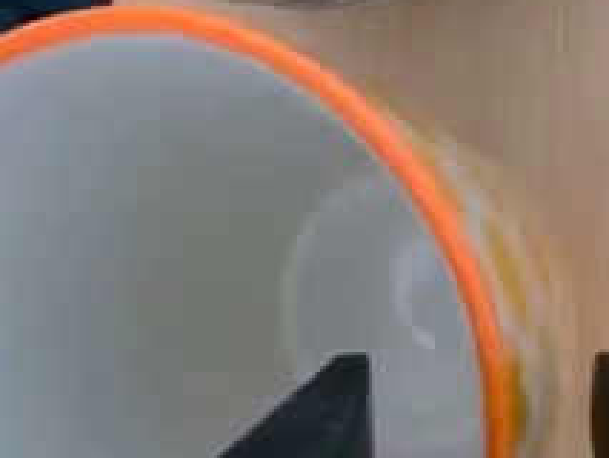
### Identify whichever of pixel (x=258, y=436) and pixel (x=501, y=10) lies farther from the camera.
Pixel (x=501, y=10) is more distant.

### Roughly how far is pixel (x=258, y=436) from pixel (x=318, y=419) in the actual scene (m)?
Best guess: 0.006 meters.

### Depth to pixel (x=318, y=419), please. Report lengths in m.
Pixel (x=318, y=419) sits about 0.086 meters away.

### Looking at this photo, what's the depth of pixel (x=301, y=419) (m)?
Looks like 0.087 meters.

